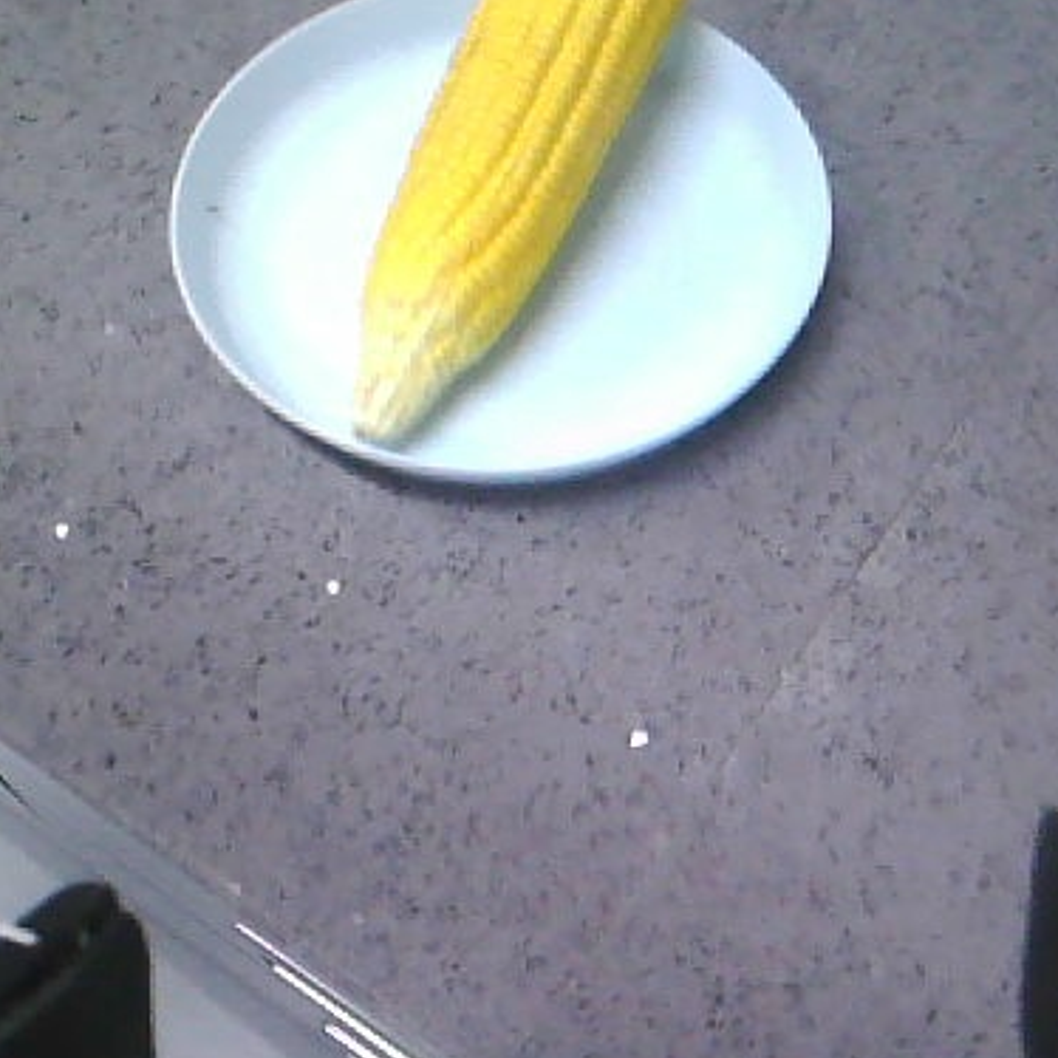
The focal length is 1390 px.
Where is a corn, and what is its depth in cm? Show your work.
Location: (553, 66)
Edges: (417, 138), (575, 213)
Size in pixels = sqrt((575 - 417)^2 + (213 - 138)^2) = 175 px
Real size ≈ 4.6 cm
Distance = focal length * real size / size in pixels = 1390 * 4.6 / 175 = 36.5 cm
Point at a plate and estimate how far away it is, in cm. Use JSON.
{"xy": [683, 278], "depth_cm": 40.0}
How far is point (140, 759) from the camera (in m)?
0.334
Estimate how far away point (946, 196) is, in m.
0.420
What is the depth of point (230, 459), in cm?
37.4
